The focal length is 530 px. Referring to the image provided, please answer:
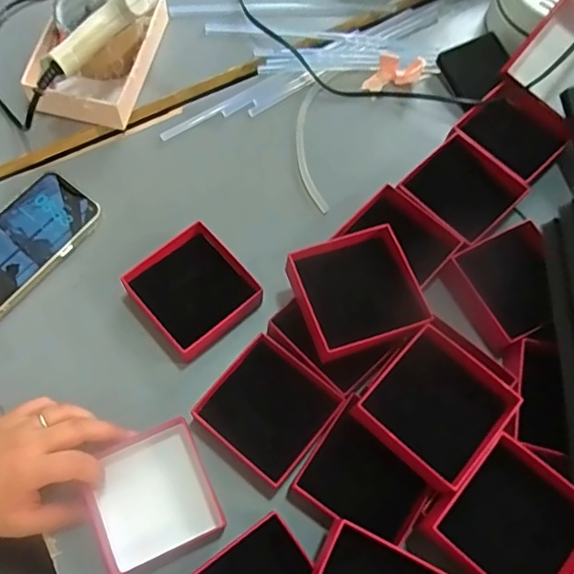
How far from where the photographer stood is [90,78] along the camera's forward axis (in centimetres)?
54.5

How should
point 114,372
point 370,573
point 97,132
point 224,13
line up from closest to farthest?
point 370,573
point 114,372
point 97,132
point 224,13

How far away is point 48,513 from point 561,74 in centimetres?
62.5

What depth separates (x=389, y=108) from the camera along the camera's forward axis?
1.893 feet

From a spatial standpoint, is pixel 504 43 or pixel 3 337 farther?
pixel 504 43

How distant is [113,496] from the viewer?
407 millimetres

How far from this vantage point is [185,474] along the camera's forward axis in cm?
42.0

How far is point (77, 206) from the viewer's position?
487 millimetres

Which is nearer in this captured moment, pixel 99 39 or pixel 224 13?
pixel 99 39

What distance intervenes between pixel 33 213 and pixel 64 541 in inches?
11.28

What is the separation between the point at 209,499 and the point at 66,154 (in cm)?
36.3

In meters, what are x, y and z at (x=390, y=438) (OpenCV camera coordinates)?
(0.073, 0.109, 0.384)

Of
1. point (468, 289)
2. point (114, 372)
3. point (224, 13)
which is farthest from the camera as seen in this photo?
point (224, 13)

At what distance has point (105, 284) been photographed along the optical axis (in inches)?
18.78

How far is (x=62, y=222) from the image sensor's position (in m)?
0.481

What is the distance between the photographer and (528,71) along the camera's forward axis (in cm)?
57.8

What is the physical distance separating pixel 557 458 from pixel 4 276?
47.9cm

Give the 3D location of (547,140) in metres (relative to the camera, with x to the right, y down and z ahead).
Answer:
(0.252, -0.142, 0.548)

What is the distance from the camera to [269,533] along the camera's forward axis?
39.9 cm

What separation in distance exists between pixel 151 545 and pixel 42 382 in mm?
160

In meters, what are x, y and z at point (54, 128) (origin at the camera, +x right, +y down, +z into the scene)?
(-0.232, -0.156, 0.522)

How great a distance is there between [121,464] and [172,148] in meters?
0.311

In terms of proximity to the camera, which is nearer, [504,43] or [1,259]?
[1,259]
